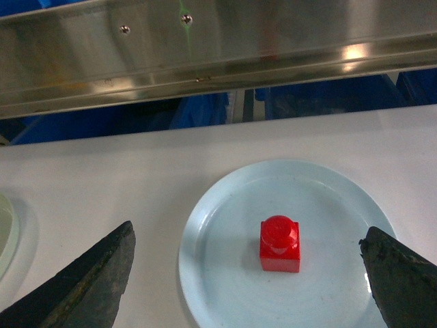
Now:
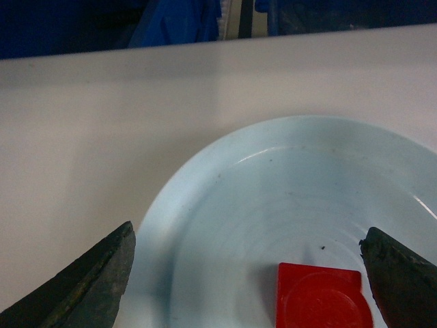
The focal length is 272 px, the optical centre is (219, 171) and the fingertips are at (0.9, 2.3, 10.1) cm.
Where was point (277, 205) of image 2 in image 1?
[264, 208]
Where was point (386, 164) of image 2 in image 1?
[324, 185]
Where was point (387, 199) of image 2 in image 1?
[324, 203]
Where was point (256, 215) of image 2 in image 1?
[252, 214]
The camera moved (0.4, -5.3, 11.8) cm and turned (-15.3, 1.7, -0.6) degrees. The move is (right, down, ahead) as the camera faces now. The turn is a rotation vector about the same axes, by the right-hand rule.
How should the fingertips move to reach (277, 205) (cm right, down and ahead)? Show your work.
Match in image 1: (264, 208)
Lens distortion: small
With the camera's turn undone = (264, 208) rotated by (15.3, -1.7, 0.6) degrees = (256, 135)
Shift in y = 135 - 205 = -70 px
Pixels from centre = 135 - 171 = -36 px
Depth = (focal length × move down - pixels from centre × move ahead) / shift = (272 × (-5.3) - (-36) × 11.8) / (-70) = (-1441.6 - (-424.8)) / (-70) = -1016.8 / (-70) = 14.5 cm
Right of the camera = (x - centre x) × depth / focal length = (277 - 219) × 14.5 / 272 = 3.1 cm
Down from the camera = (y - centre y) × depth / focal length = (205 - 171) × 14.5 / 272 = 1.8 cm
Offset = (right, down, depth) - fingertips = (3.1, 1.8, 14.5) - (0.9, 2.3, 10.1) = (2.2, -0.5, 4.4) cm
If I closed now, would that point be between the fingertips? no
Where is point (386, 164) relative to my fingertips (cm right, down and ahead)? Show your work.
Match in image 1: (324, 185)
Lens distortion: small
With the camera's turn undone = (324, 185) rotated by (15.3, -1.7, 0.6) degrees = (317, 113)
Shift in x = 317 - 386 = -69 px
Pixels from centre = 317 - 219 = 98 px
Depth = (focal length × move right - pixels from centre × move ahead) / shift = (272 × 0.4 - 98 × 11.8) / (-69) = (108.8 - 1156.4) / (-69) = -1047.6 / (-69) = 15.2 cm
Right of the camera ≈ 9.5 cm
Down from the camera ≈ -0.4 cm
Offset = (right, down, depth) - fingertips = (9.5, -0.4, 15.2) - (0.9, 2.3, 10.1) = (8.6, -2.7, 5.1) cm
If I closed now, would that point be between the fingertips? no
